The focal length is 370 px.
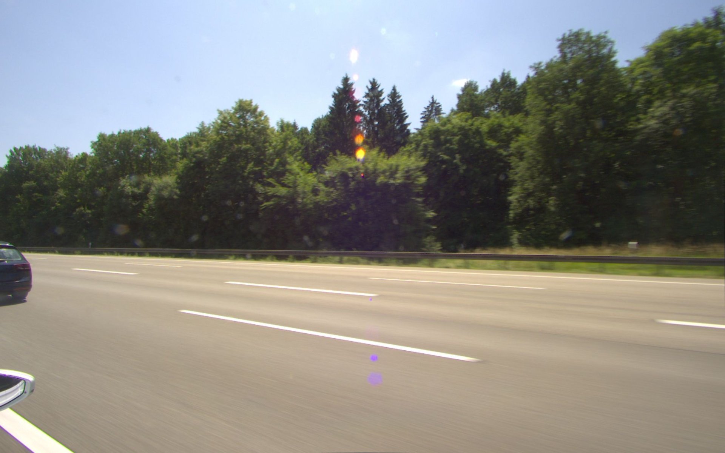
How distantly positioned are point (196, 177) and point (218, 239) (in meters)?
6.55

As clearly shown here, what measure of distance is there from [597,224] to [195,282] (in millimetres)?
29628

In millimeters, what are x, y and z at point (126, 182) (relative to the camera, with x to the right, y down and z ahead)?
(-28270, -5908, 44362)

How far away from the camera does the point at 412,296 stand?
9.77 metres

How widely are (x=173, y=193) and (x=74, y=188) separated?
98.9 ft

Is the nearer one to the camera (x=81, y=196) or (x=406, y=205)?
(x=406, y=205)

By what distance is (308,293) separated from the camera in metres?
10.3

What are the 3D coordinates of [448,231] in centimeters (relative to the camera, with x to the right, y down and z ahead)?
(860, -22, 3721)

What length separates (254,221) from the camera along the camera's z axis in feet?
110

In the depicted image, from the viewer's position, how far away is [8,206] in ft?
224

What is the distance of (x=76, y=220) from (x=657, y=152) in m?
69.5

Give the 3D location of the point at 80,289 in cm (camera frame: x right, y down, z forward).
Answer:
(-850, 162, 1117)

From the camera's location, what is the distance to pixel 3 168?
69094mm

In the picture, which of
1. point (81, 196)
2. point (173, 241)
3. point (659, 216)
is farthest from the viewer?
point (81, 196)

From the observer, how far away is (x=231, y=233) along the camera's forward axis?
36.3 metres

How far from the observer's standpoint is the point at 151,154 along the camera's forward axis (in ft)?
166

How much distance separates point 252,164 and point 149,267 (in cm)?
1549

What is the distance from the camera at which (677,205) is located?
2759 cm

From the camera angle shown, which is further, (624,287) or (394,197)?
(394,197)

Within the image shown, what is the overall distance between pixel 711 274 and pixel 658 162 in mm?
15021

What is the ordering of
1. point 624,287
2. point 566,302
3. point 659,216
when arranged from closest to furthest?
1. point 566,302
2. point 624,287
3. point 659,216

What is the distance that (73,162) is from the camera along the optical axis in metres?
55.6
